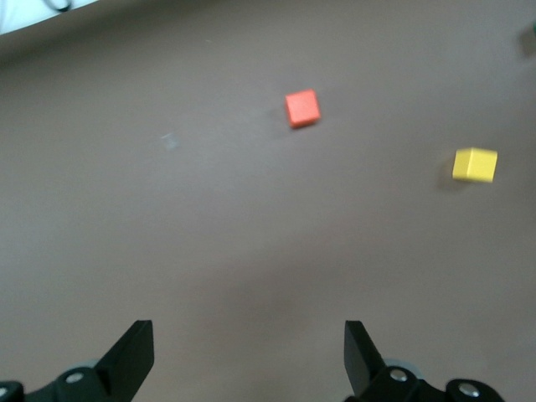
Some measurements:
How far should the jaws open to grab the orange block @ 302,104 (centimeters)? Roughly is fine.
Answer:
5
